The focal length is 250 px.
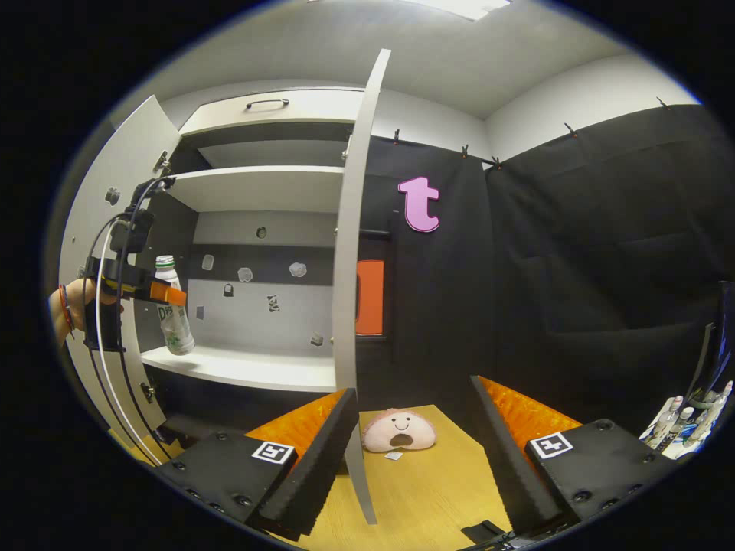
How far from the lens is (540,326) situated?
86.8 centimetres

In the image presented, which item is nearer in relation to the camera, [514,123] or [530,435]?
[530,435]

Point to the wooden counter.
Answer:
(435,489)

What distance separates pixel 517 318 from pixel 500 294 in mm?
172

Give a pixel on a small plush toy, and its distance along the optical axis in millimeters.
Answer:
(396,430), 620 millimeters

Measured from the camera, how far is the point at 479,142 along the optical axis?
1.953 metres

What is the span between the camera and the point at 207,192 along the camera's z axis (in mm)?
542

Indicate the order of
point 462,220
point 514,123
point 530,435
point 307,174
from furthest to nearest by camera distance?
point 514,123
point 462,220
point 307,174
point 530,435

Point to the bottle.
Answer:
[172, 325]

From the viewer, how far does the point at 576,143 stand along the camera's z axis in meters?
0.651

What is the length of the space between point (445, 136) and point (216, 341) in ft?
7.968

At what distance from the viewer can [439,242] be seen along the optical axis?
3.437 feet

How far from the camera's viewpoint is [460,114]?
1990mm

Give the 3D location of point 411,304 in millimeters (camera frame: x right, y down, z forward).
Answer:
(180, 135, 985)

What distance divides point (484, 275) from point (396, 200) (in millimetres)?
570

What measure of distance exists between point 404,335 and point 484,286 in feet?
1.526

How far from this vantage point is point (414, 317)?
38.66 inches

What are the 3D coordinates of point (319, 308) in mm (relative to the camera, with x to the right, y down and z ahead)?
(-157, 120, 773)

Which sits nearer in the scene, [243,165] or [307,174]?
[307,174]

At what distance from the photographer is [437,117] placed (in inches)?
75.19
